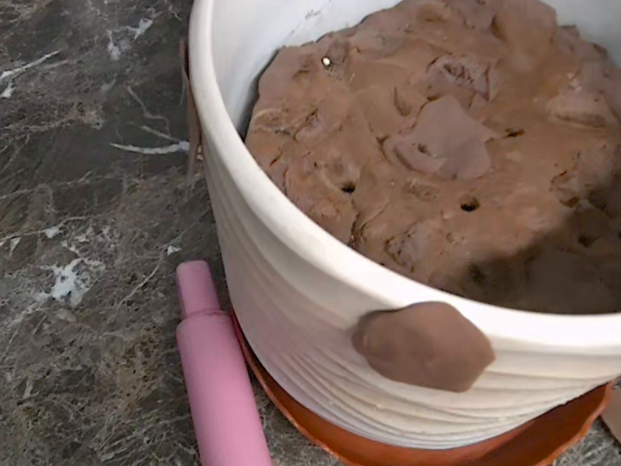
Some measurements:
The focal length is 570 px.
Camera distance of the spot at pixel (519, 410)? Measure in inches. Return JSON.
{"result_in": 7.9}

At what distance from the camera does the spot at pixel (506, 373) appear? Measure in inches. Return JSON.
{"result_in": 6.4}

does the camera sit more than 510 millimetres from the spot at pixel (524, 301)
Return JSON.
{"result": false}

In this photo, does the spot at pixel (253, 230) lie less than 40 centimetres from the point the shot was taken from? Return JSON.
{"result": true}

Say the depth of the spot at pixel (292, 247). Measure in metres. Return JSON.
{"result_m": 0.153}

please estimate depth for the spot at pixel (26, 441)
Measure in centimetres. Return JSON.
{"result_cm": 28.0}

